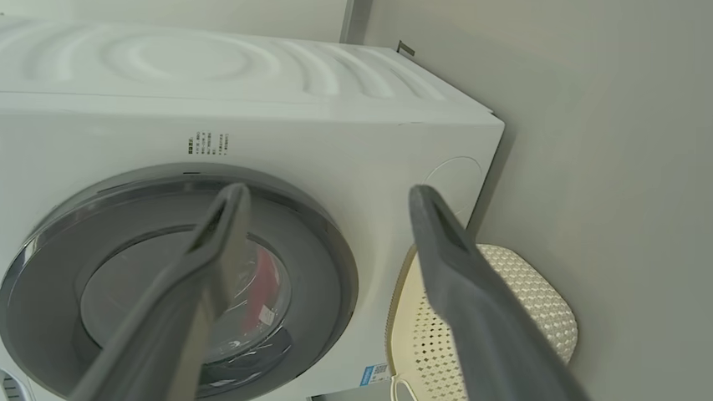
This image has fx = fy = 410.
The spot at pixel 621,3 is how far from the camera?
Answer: 448 millimeters.
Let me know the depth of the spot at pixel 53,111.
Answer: 327 millimeters.
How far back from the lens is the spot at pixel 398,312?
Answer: 640 millimeters.
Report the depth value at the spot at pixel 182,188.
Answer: 388 millimeters.
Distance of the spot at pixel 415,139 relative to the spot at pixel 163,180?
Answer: 285 millimeters.
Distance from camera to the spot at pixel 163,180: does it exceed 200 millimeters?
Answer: Yes.
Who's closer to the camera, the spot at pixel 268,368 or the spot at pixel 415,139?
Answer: The spot at pixel 415,139.
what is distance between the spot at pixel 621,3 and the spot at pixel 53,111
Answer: 570 millimeters.
